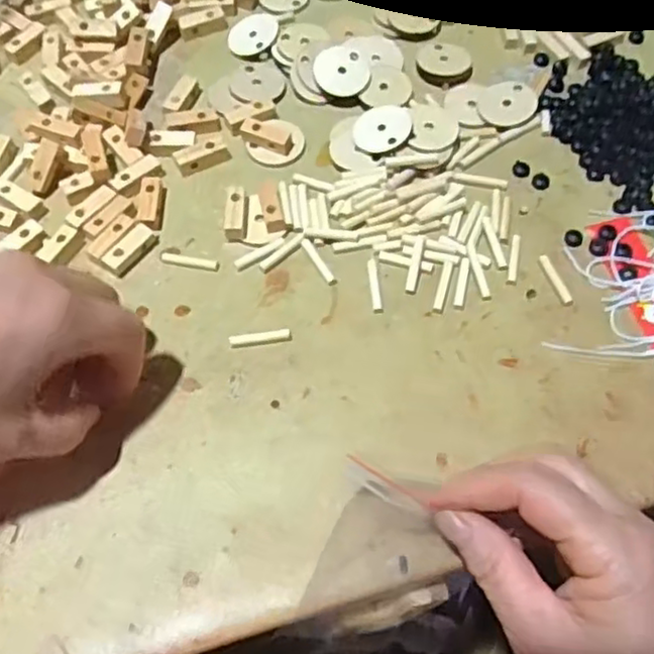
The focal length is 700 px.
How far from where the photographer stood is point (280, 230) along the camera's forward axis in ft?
1.253

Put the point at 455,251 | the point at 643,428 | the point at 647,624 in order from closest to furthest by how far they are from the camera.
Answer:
1. the point at 647,624
2. the point at 643,428
3. the point at 455,251

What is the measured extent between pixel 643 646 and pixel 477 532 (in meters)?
0.066

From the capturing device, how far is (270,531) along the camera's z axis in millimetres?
311

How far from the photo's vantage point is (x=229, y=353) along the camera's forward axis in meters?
0.353

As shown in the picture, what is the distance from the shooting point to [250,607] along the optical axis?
0.296 meters

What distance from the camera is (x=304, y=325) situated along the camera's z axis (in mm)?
361

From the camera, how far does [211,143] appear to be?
0.405 meters

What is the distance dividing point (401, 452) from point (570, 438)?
3.13 inches

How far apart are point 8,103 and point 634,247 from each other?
37.2 centimetres

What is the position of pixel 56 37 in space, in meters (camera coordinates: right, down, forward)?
(-0.173, -0.185, 0.446)

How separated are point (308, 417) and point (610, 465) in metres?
0.142

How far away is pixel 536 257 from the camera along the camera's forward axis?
37.3 cm

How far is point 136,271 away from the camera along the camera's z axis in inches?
14.79

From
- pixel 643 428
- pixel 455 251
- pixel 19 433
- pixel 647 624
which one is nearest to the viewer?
pixel 647 624

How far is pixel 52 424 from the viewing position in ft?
0.926

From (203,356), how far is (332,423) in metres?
0.074

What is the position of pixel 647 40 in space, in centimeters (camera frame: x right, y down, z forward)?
(20.5, -18.3, 44.7)

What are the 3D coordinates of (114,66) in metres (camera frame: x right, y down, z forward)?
(-0.130, -0.160, 0.429)

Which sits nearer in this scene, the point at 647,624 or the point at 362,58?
the point at 647,624

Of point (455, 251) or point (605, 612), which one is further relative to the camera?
point (455, 251)

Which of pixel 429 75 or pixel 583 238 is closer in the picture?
pixel 583 238

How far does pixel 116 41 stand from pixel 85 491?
0.921 ft
